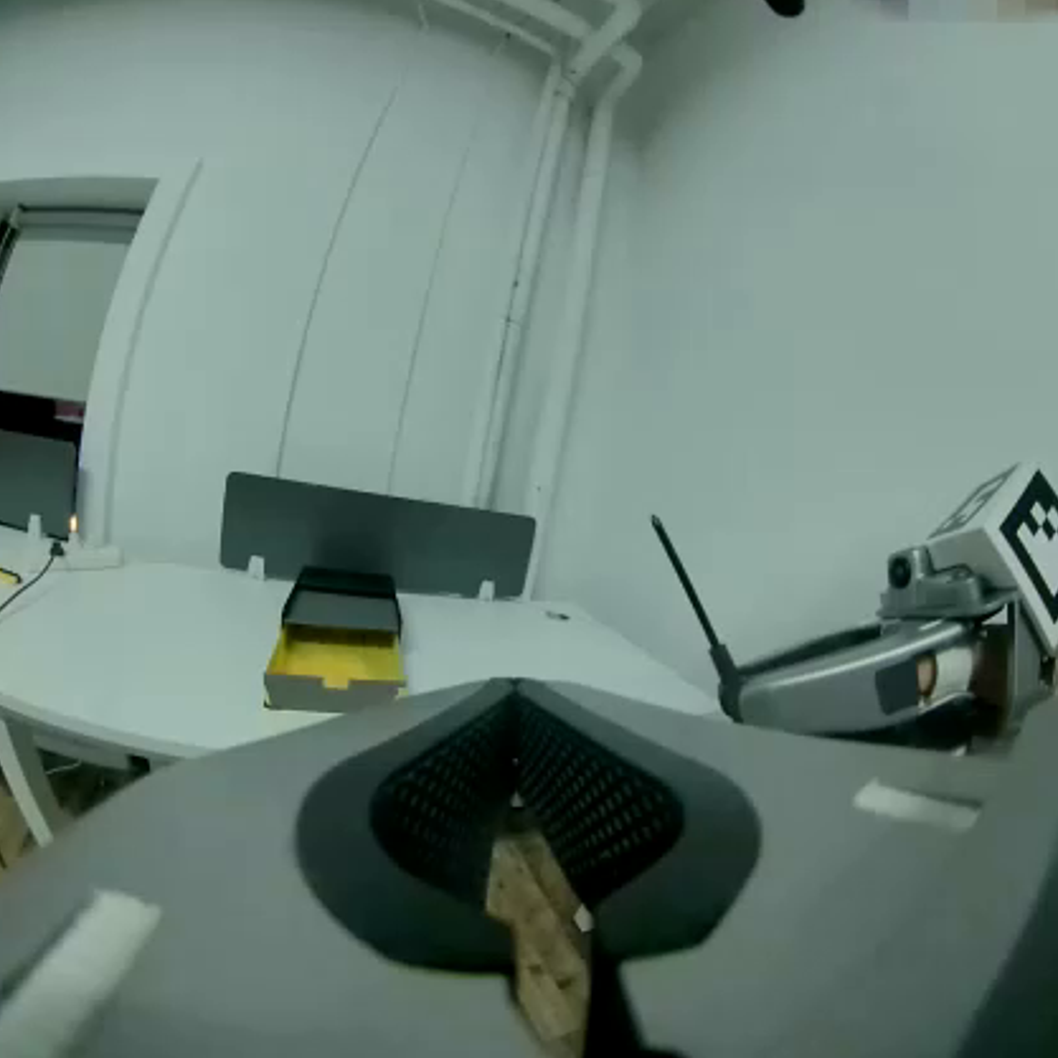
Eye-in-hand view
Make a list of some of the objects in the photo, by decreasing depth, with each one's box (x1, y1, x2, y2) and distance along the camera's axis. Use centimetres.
dark gray desk divider: [221, 472, 535, 599]; 85.0 cm
black and yellow box: [264, 568, 406, 713]; 60.3 cm

